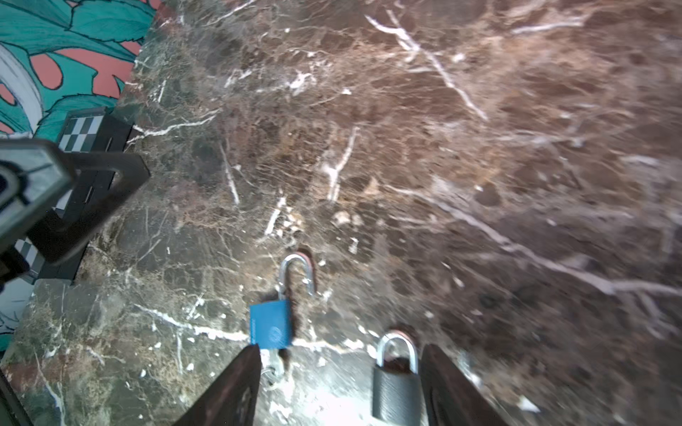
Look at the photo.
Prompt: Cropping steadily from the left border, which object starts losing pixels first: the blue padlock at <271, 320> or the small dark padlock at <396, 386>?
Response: The blue padlock.

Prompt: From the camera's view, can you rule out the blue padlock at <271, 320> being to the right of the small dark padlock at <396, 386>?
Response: Yes.

